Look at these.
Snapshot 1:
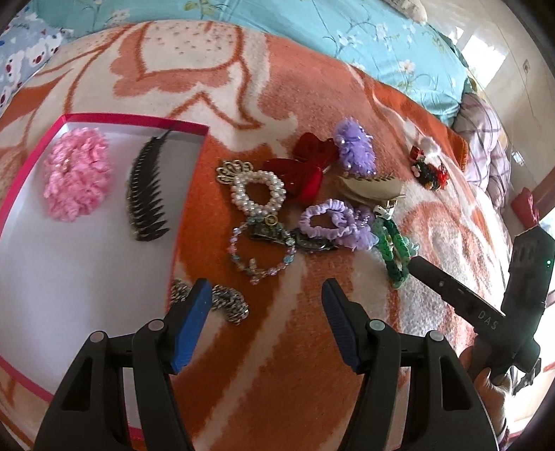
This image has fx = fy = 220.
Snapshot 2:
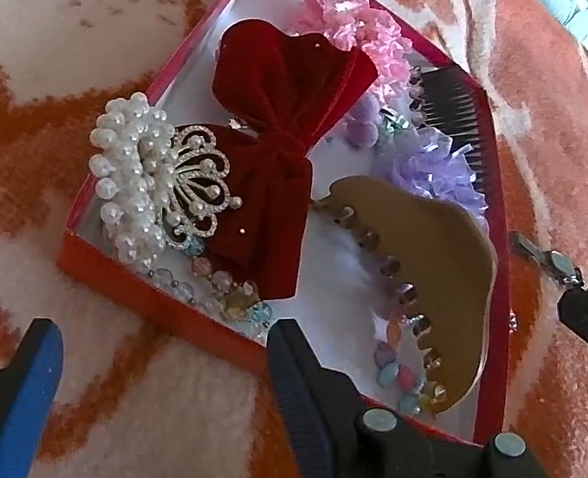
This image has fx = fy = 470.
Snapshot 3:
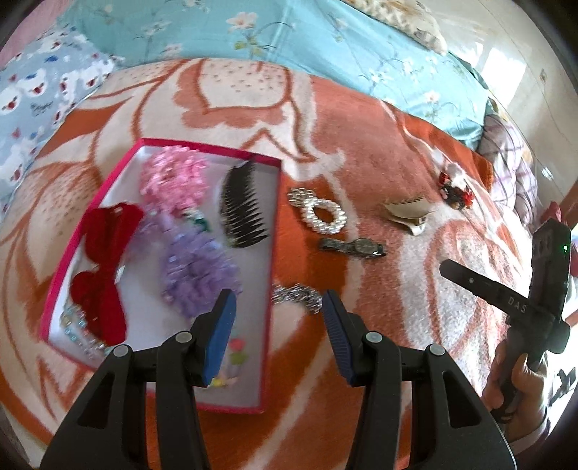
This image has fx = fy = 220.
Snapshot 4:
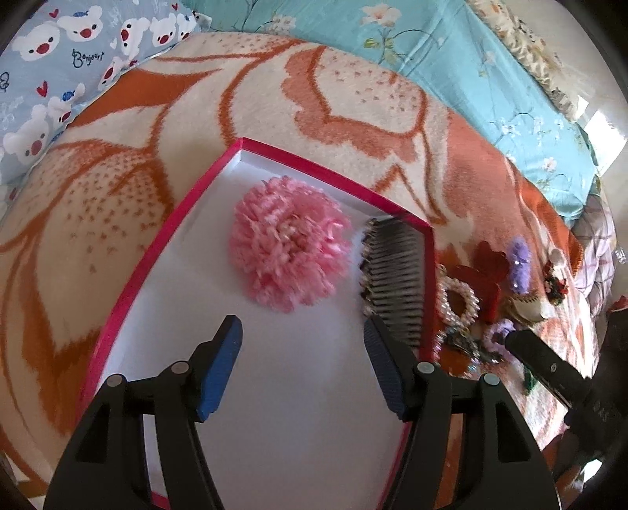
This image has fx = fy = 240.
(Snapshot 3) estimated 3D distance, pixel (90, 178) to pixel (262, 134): 0.29 m.
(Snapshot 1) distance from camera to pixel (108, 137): 0.18 m.
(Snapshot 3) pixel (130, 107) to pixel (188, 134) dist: 0.17 m.
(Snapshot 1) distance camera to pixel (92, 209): 0.15 m.
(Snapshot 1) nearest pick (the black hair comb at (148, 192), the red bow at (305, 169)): The black hair comb.
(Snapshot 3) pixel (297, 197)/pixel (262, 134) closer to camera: Pixel (297, 197).
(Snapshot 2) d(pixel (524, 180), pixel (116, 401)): 0.40 m.
